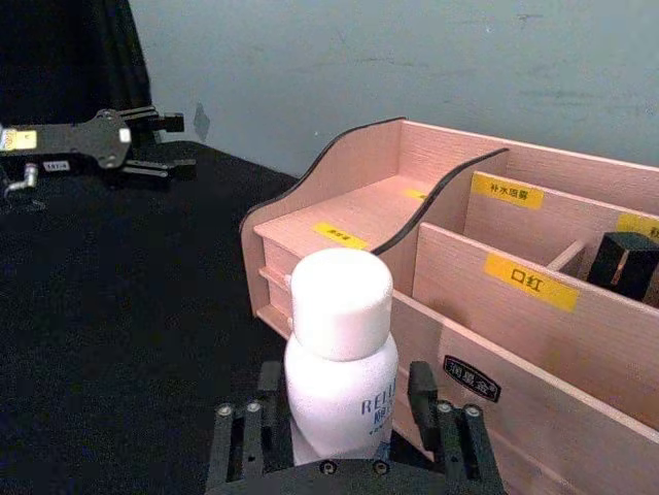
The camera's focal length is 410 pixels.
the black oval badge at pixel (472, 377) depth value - 19.5 centimetres
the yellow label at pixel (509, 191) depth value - 27.1 centimetres
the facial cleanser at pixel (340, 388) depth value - 13.9 centimetres
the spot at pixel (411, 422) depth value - 24.6 centimetres
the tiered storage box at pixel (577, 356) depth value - 21.1 centimetres
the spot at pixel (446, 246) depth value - 25.2 centimetres
